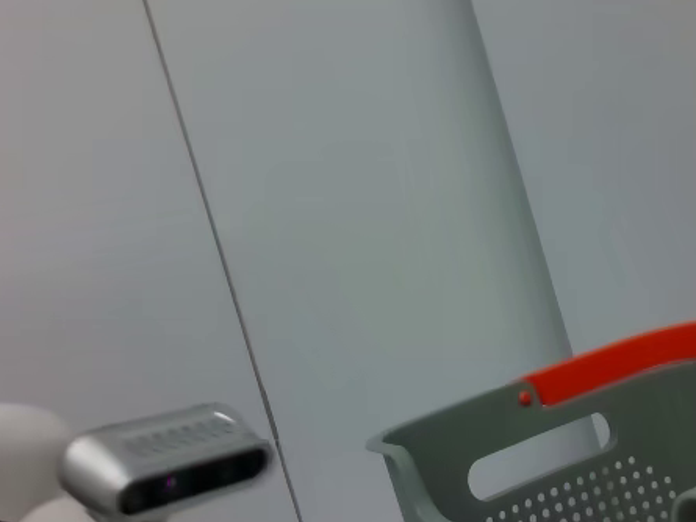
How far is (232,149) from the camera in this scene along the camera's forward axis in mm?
906

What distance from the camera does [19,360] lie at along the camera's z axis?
0.825m

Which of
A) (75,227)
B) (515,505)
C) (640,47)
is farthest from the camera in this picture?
(75,227)

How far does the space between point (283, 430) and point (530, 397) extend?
0.336m

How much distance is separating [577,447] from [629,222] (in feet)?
0.980

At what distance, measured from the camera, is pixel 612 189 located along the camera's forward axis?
0.812 metres

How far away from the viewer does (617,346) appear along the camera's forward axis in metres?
0.652

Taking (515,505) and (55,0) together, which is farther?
(55,0)

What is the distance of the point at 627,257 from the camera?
814 millimetres

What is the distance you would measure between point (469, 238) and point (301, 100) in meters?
0.223

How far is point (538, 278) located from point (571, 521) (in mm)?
416

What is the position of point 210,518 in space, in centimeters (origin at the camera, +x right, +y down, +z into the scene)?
(-12.3, 23.2, 86.3)

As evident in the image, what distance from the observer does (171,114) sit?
0.890 m

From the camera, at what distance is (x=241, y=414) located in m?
0.880

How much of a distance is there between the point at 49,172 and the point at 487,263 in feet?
1.425

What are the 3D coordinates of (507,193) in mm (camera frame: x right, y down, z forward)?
(169, -72, 998)

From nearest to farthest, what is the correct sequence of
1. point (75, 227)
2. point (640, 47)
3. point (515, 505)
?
1. point (515, 505)
2. point (640, 47)
3. point (75, 227)

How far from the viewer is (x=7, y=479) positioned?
1.531 feet

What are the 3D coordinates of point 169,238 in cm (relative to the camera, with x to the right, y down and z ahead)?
(-16.2, -2.1, 87.7)

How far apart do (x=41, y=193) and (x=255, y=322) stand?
21.9 cm

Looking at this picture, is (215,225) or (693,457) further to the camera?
(215,225)

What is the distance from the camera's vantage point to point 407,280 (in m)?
0.951
